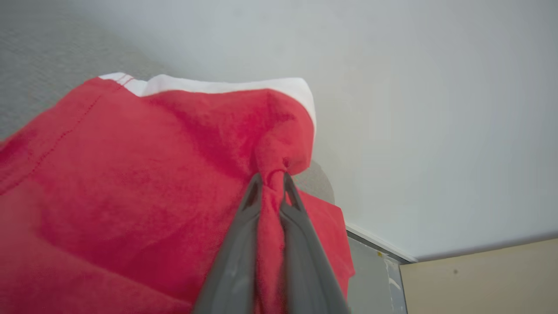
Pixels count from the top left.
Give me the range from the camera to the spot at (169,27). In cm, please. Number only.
33.4
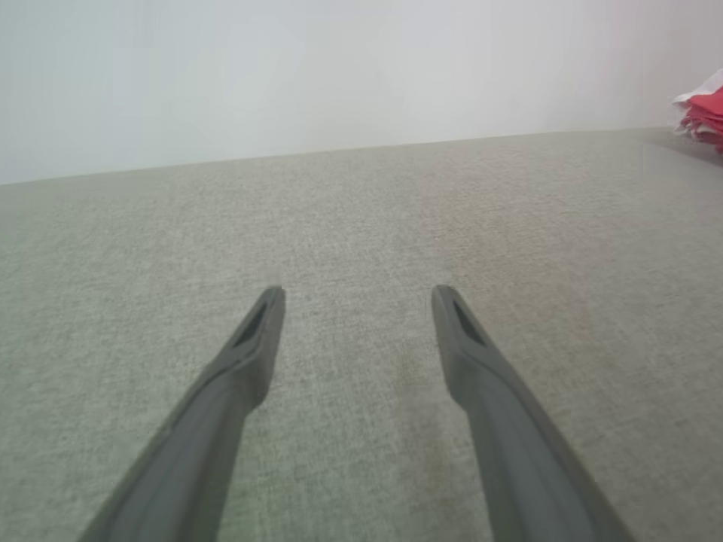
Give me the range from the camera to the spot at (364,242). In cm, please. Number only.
19.5
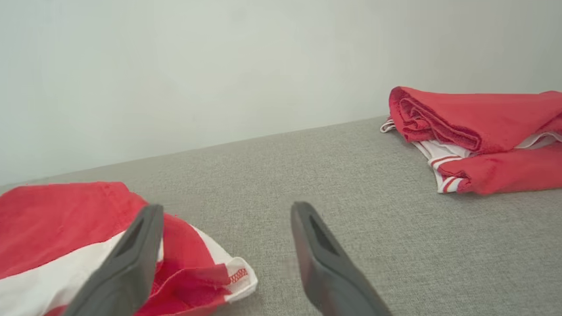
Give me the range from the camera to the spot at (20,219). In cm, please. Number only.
23.6
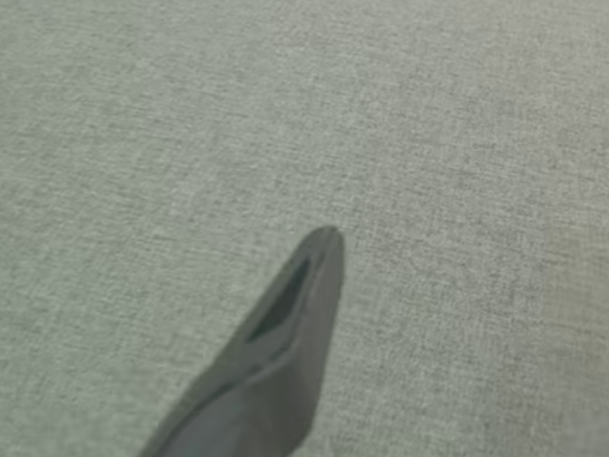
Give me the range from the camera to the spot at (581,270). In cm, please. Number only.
18.4
